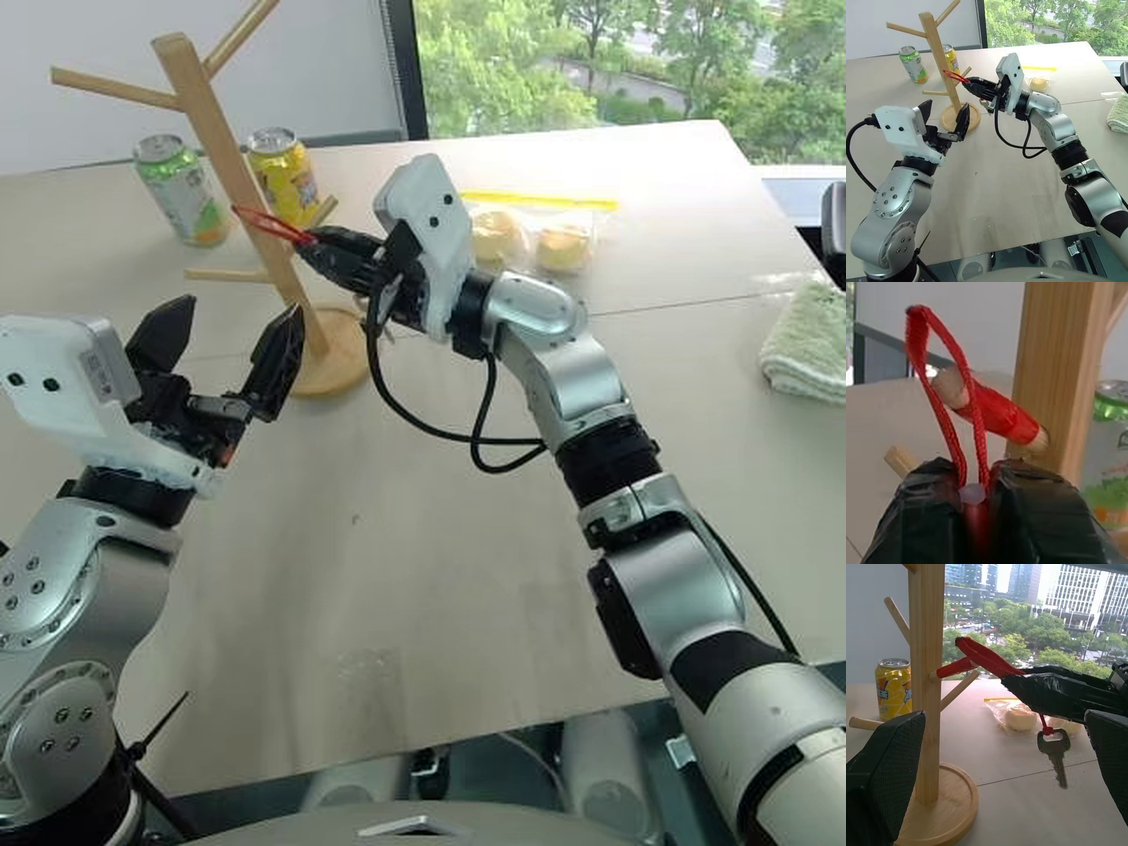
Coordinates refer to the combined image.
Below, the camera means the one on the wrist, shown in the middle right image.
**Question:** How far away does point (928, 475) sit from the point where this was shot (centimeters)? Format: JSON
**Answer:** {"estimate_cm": 8.9}

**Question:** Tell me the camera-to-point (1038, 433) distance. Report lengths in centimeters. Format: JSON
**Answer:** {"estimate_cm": 16.0}

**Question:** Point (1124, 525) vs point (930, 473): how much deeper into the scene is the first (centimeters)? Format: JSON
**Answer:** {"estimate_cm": 34.8}

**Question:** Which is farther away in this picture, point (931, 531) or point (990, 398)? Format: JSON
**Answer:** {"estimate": "point (990, 398)"}

